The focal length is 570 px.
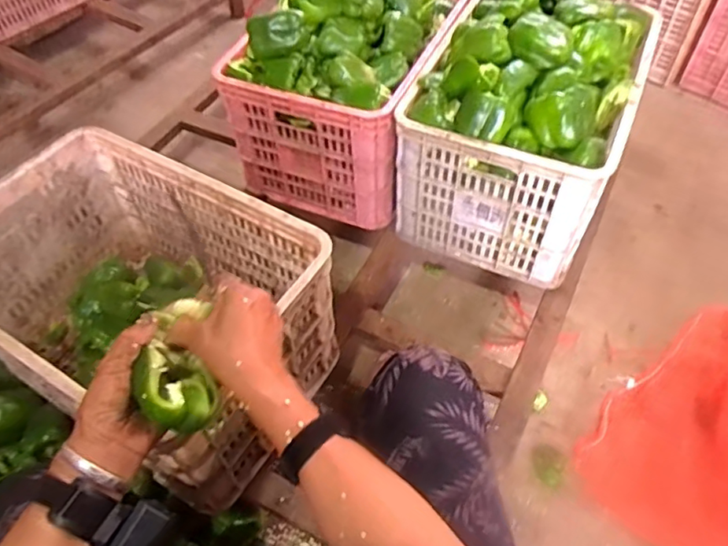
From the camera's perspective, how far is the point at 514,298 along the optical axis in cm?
118.0

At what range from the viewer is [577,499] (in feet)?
3.02

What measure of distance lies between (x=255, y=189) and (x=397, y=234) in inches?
14.40

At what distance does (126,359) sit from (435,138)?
594 mm

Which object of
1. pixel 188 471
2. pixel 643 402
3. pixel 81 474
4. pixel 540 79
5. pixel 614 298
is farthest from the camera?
pixel 614 298

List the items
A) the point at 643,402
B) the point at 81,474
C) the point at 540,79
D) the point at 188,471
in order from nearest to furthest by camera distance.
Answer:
the point at 81,474, the point at 188,471, the point at 540,79, the point at 643,402

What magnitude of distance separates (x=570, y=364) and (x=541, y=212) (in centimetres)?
32.8

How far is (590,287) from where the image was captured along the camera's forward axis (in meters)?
1.16

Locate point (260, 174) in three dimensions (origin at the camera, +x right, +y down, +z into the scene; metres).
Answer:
(-0.228, -0.217, 1.238)

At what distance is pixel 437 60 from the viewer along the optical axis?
3.332ft

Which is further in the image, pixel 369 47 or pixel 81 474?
pixel 369 47

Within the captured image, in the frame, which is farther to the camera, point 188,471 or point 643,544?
point 643,544

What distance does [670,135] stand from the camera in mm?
1428

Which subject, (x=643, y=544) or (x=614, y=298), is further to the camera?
(x=614, y=298)

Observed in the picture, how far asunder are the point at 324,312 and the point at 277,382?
0.34 m

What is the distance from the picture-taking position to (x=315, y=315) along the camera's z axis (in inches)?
31.13

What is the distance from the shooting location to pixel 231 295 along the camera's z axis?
0.48 meters

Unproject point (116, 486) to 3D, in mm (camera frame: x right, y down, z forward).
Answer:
(-199, 172, 451)

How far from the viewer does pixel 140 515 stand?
439 millimetres

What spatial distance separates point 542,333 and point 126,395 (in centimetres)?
70.5

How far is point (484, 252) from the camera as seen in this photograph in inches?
41.23

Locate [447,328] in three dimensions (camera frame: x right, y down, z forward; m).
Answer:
(0.166, 0.111, 1.133)

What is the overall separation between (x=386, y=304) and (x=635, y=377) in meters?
0.48
